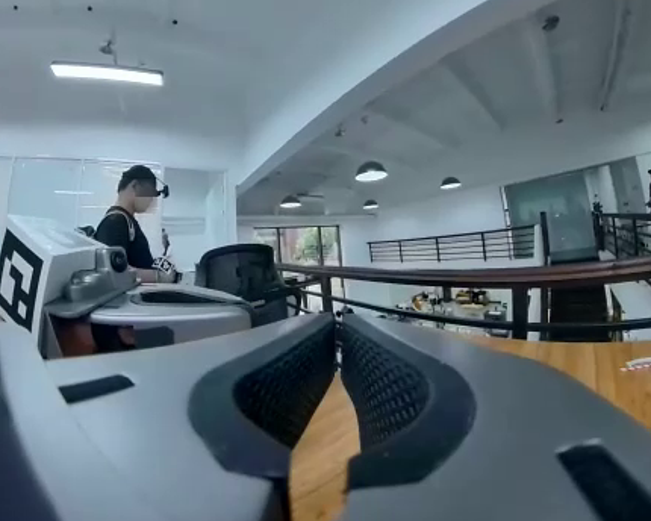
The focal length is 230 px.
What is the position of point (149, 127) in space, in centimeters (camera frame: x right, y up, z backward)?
(-262.3, 175.5, -252.3)

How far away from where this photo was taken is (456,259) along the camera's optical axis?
6.382 m

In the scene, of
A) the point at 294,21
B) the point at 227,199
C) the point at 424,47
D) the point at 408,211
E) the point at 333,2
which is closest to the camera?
the point at 424,47

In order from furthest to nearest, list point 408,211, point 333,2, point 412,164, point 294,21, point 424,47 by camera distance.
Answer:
point 408,211 → point 412,164 → point 294,21 → point 333,2 → point 424,47

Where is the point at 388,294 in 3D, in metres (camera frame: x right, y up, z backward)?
(2.404, -1.367, -8.799)

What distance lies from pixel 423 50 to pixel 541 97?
4.779 metres

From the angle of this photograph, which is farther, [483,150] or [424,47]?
[483,150]

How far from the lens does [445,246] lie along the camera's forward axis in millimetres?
6556

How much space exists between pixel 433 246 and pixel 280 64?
21.213 feet

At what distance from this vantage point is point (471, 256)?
609.6 cm

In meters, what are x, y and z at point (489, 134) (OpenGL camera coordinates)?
(4.476, 3.245, -4.644)

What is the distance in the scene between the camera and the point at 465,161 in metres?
5.415

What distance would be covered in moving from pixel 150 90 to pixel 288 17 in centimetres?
230.9

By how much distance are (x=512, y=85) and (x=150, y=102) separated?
6173 mm

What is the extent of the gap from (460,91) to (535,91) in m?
1.665

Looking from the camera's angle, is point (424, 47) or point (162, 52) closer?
point (424, 47)

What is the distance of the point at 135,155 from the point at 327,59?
2911mm

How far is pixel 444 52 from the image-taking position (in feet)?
2.667

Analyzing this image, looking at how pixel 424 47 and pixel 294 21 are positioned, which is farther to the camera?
pixel 294 21

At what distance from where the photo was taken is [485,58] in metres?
2.075

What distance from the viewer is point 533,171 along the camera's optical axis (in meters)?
4.207

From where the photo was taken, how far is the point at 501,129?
14.284 feet

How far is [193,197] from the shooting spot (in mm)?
3298
